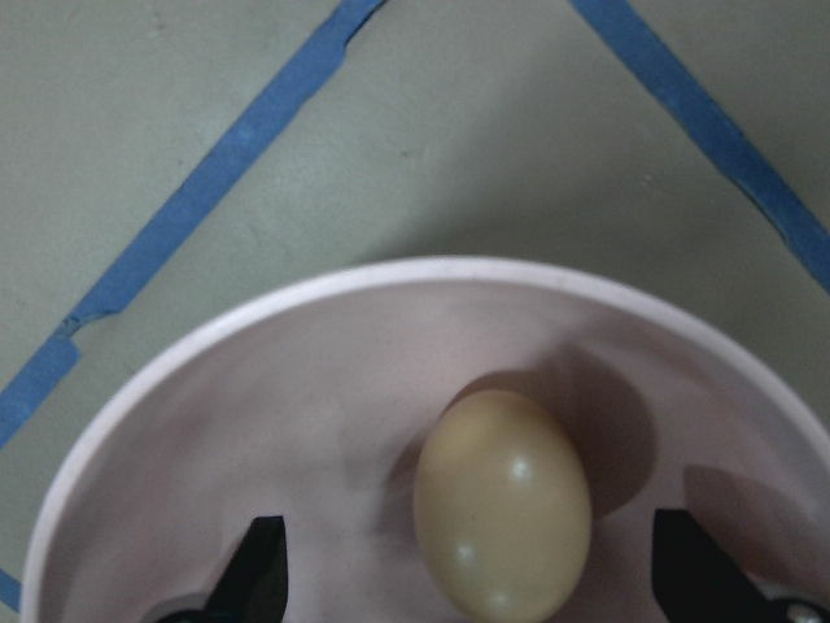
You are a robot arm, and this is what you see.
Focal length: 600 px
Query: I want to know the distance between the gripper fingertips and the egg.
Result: About 2.8 cm straight-line.
